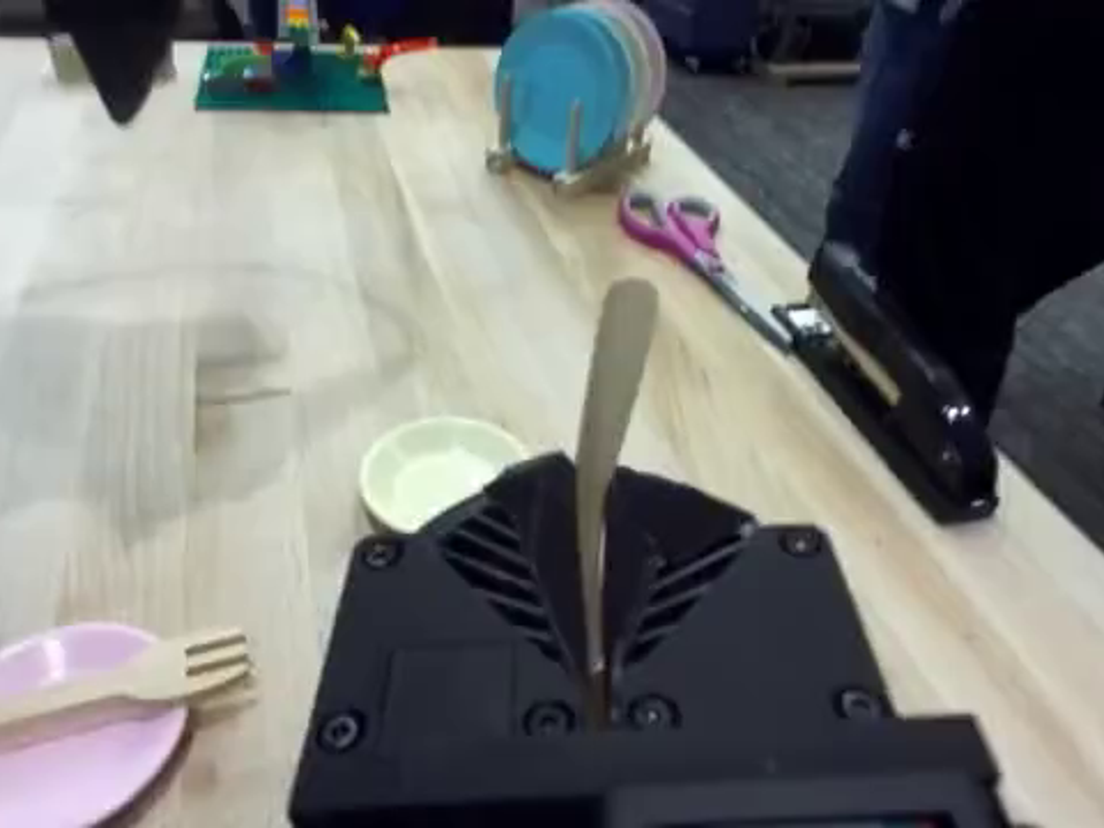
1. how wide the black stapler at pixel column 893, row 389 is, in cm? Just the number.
5.7
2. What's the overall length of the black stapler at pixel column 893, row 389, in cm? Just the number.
16.1
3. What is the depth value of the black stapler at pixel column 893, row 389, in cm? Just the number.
44.3
